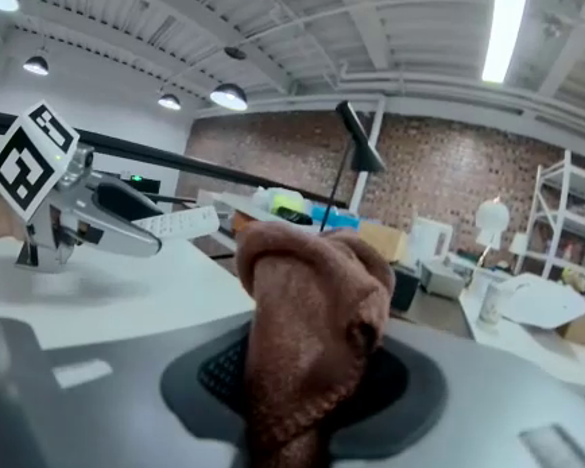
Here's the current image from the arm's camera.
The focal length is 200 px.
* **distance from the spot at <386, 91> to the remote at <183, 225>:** 10.1 feet.
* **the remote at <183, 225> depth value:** 0.8 feet.
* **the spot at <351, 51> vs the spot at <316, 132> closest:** The spot at <351, 51>.
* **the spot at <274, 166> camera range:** 11.4 feet.
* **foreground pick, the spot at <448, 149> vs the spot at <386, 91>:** The spot at <448, 149>.
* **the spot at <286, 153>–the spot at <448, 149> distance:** 8.0 feet.
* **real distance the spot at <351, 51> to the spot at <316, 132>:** 4.3 feet.
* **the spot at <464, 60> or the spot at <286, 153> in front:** The spot at <464, 60>.
